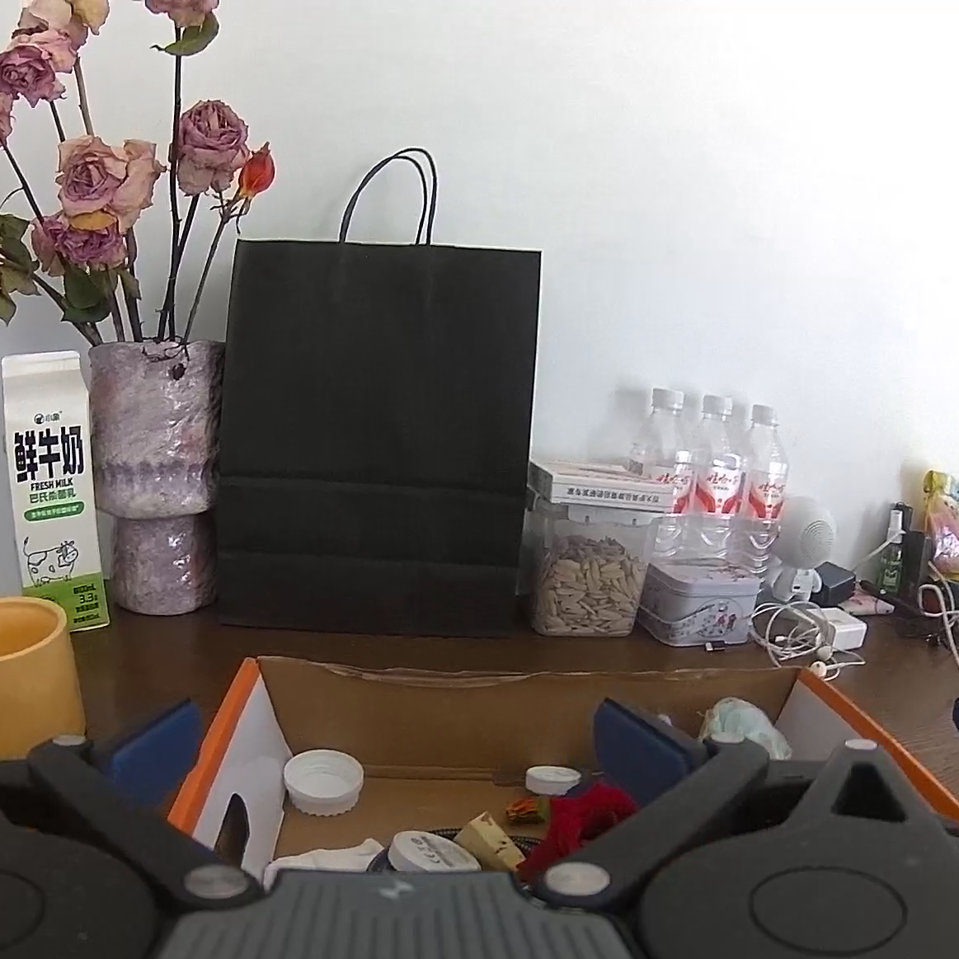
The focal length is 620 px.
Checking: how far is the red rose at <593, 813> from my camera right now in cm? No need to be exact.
19

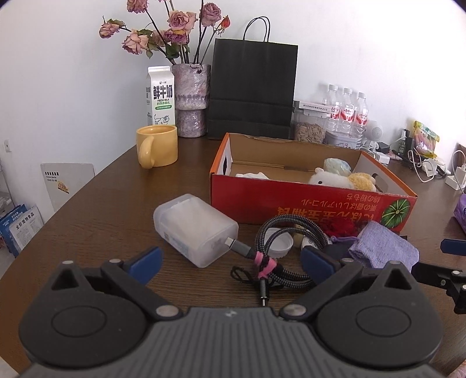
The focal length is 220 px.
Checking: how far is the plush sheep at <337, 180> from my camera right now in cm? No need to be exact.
33

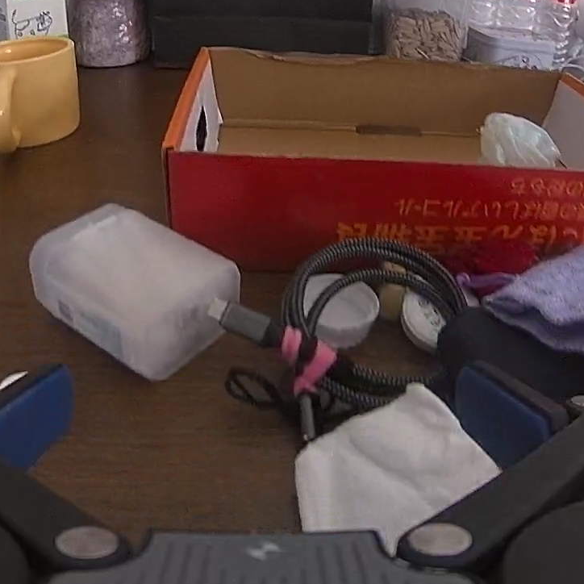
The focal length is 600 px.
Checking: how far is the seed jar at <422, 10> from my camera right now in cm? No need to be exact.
67

